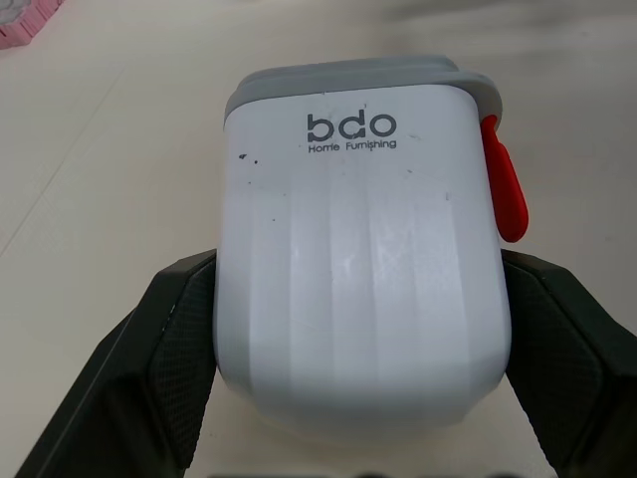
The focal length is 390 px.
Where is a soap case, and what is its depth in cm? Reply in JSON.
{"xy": [362, 259], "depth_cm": 7.4}
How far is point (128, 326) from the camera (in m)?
0.063
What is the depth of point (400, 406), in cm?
6.8
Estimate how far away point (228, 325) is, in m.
0.076
